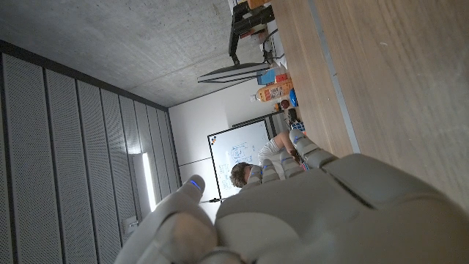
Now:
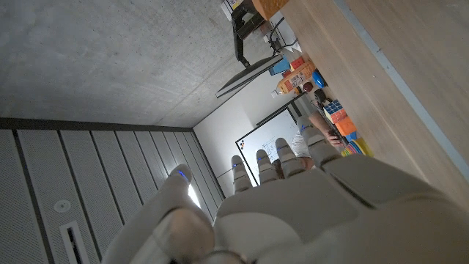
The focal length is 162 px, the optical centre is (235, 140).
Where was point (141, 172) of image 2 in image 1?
[95, 134]
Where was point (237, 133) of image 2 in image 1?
[211, 127]
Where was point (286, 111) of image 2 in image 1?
[263, 122]
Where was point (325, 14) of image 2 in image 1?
[306, 32]
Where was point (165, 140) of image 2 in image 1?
[134, 110]
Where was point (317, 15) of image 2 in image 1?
[301, 31]
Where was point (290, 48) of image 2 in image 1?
[279, 62]
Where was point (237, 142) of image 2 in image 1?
[209, 137]
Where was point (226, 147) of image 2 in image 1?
[197, 138]
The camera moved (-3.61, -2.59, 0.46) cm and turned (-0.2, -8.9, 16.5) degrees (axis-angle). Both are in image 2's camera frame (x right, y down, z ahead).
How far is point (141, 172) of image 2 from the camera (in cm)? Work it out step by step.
Same point in image 1: (95, 134)
Lens distortion: small
Without the rotation = (95, 134) rotated by (0.2, 8.9, -16.5) degrees = (137, 166)
Shift in y = 166 - 172 = -6 px, too small to triangulate
Estimated depth: about 156.6 cm
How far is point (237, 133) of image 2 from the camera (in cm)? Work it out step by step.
Same point in image 1: (211, 127)
Lens distortion: small
Without the rotation = (211, 127) rotated by (0.2, 8.9, -16.5) degrees = (233, 130)
Shift in x = 233 - 237 = -4 px, too small to triangulate
Estimated depth: about 242.0 cm
